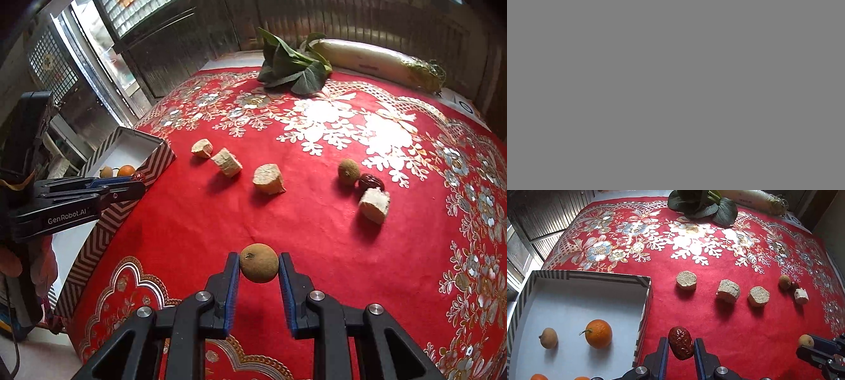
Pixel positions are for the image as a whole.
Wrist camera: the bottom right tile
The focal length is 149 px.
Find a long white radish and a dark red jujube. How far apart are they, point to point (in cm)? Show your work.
Long white radish: pixel (747, 195), depth: about 30.5 cm
Dark red jujube: pixel (681, 346), depth: about 11.5 cm
Gap across the image: about 39.9 cm
Depth gap = 30.5 - 11.5 = 19.0 cm
Straight-line distance = sqrt(gap across the image^2 + depth gap^2) = sqrt(39.9^2 + 19.0^2) = 44.2 cm
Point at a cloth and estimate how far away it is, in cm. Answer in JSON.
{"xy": [731, 332], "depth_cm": 18.2}
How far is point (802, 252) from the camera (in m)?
0.289
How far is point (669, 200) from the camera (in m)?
0.294
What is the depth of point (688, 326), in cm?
18.0
